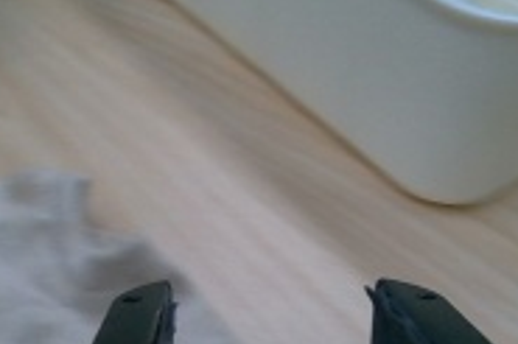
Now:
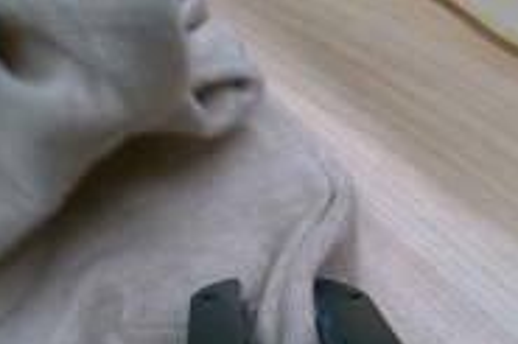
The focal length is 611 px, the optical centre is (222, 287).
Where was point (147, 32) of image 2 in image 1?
moved
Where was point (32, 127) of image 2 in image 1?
moved
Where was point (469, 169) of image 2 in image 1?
[378, 263]
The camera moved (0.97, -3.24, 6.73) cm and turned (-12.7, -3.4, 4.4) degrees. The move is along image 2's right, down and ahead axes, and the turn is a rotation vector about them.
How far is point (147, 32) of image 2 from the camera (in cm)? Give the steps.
Same point in image 1: it moved, so can't triangulate
Depth by eye ≈ 7.8 cm
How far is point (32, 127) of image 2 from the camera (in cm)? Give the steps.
Same point in image 1: it moved, so can't triangulate
Depth by eye ≈ 8.2 cm
